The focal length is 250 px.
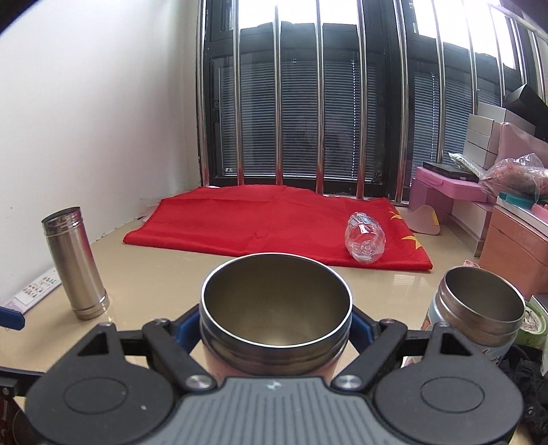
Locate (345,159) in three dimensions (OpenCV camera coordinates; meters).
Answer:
(0.231, -0.287, 0.792)

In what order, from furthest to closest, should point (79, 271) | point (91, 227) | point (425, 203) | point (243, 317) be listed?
point (425, 203), point (91, 227), point (79, 271), point (243, 317)

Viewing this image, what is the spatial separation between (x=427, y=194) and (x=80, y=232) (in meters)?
0.738

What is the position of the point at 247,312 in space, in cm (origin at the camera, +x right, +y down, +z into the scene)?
(-1.6, 3.6, 13.7)

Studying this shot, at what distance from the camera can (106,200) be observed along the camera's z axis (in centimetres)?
55.7

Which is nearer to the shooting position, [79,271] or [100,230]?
[79,271]

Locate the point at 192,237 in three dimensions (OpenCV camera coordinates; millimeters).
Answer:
(-172, -18, 505)

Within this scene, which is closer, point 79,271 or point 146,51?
point 79,271

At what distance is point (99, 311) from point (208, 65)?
2.770 ft

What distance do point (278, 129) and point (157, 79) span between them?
0.455 metres

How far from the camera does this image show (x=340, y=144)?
0.773m

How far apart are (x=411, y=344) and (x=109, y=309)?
0.370m

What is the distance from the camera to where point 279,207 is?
58.2 cm

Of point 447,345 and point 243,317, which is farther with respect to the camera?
point 243,317

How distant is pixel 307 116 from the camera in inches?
29.09

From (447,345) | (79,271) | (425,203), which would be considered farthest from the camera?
(425,203)

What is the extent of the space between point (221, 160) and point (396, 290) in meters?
0.767

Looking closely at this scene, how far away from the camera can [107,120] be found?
498mm

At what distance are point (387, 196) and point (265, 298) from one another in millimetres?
790

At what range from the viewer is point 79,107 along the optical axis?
39.5cm

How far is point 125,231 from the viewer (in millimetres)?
583

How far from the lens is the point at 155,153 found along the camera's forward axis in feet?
2.417

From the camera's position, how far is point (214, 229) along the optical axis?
1.731 feet
